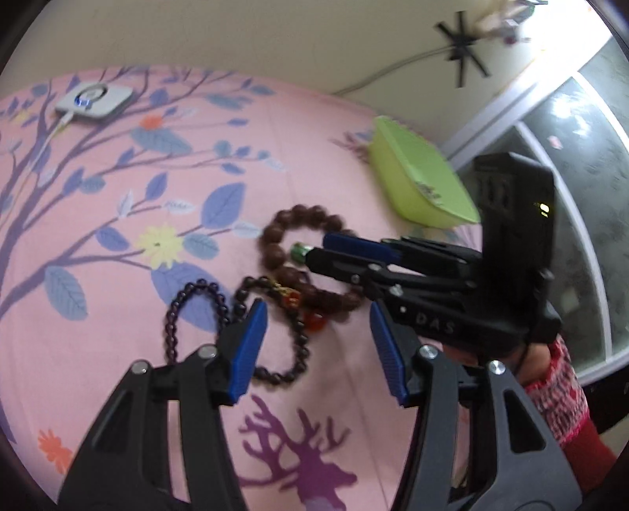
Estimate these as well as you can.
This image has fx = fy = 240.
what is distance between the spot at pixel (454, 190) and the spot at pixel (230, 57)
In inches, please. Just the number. 16.0
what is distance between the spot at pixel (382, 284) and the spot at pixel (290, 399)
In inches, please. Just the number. 3.7
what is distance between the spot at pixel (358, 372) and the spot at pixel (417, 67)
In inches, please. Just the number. 19.2
